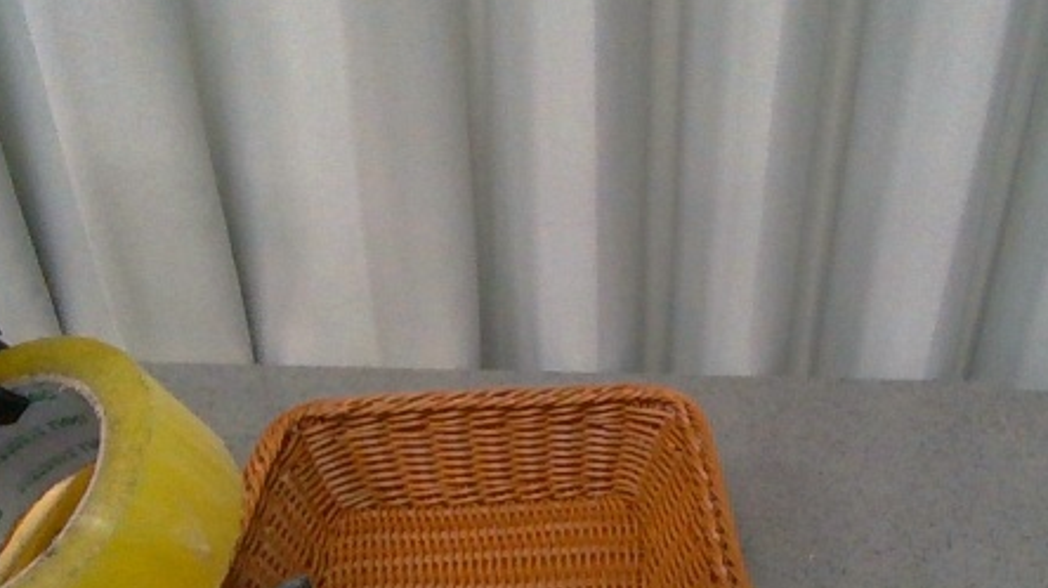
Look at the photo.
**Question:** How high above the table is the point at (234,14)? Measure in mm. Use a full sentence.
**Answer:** The point at (234,14) is 250 millimeters above the table.

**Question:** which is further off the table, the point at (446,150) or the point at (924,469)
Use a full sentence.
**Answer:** The one that's higher is the point at (446,150).

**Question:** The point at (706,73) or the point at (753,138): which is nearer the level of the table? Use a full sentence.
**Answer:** Of the point at (706,73) and the point at (753,138), the point at (753,138) is lower.

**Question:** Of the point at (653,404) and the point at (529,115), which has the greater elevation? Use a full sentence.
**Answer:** The one that's higher is the point at (529,115).

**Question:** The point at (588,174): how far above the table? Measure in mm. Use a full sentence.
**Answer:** Relative to the table, the height of the point at (588,174) is 152 millimeters.

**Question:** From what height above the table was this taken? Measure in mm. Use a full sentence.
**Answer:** The camera is 342 millimeters above the table.

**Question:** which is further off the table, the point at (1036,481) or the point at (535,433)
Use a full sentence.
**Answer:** Of the point at (1036,481) and the point at (535,433), the point at (535,433) is higher.

